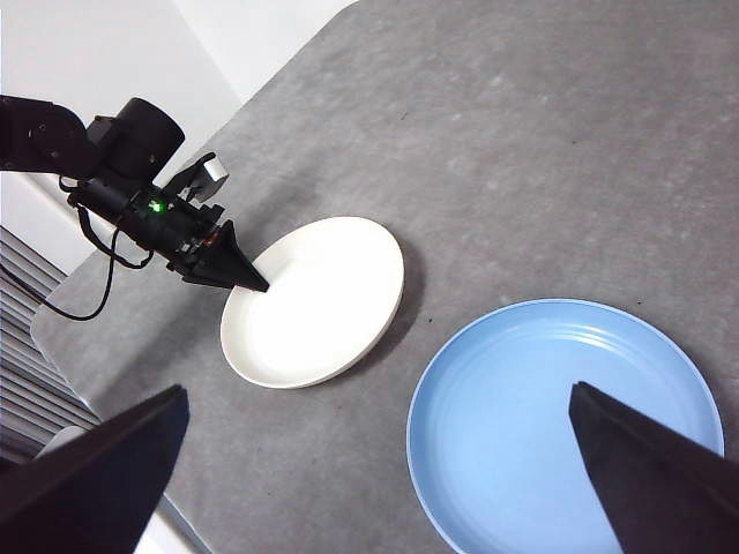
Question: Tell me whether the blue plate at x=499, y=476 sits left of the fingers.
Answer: no

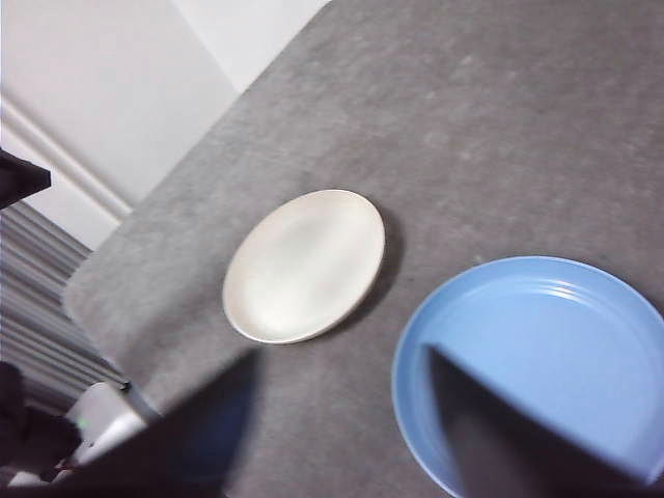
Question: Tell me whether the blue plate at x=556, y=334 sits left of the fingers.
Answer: no

